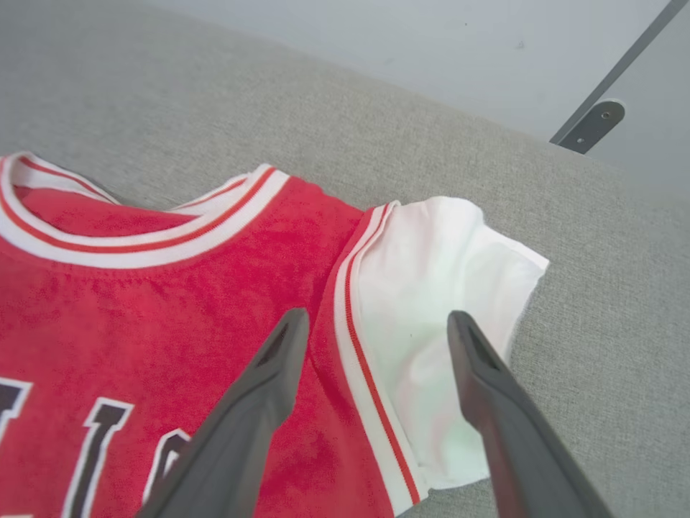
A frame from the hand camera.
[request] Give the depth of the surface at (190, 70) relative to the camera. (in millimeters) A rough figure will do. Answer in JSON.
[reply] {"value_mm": 281}
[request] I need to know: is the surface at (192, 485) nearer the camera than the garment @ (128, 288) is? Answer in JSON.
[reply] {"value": true}
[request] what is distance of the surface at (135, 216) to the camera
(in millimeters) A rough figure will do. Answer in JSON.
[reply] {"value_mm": 216}
